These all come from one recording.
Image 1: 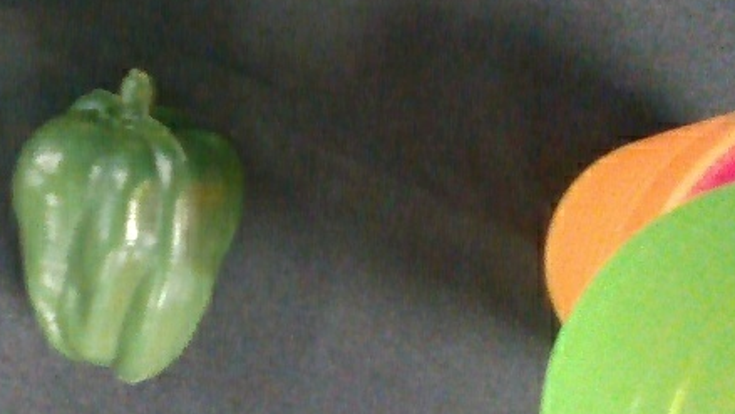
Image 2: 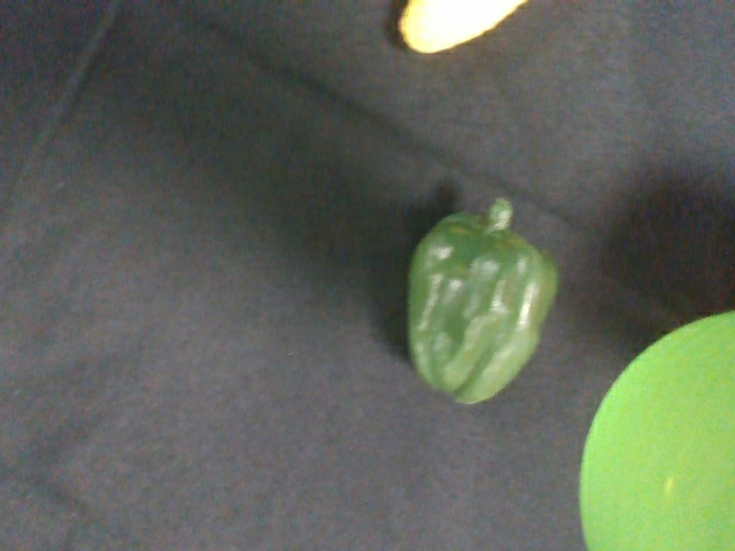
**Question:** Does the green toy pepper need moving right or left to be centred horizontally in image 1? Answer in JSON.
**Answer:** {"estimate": "right"}

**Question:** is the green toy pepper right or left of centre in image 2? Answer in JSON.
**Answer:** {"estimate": "right"}

